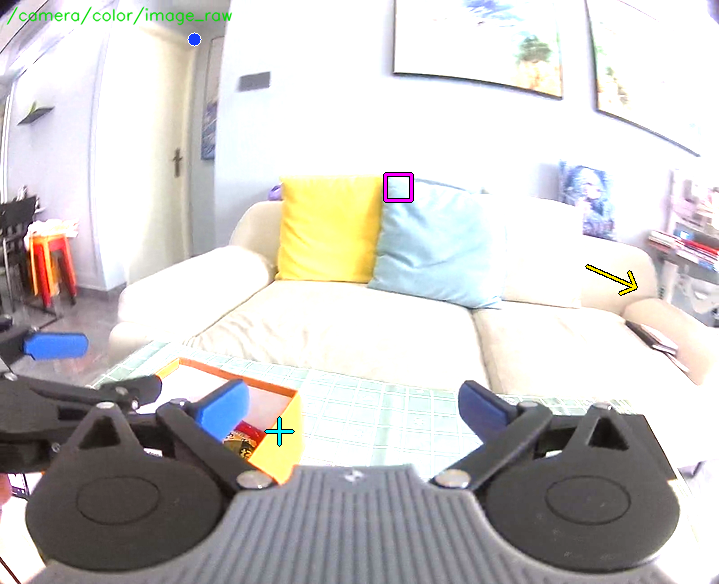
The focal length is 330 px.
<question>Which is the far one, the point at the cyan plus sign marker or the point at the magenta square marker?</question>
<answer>the point at the magenta square marker</answer>
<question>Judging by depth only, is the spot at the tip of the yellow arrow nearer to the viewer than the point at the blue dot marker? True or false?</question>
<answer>true</answer>
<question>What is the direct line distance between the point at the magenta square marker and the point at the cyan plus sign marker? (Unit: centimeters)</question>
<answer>94.8 cm</answer>
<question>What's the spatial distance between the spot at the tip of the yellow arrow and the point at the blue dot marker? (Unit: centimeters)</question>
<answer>367.6 cm</answer>
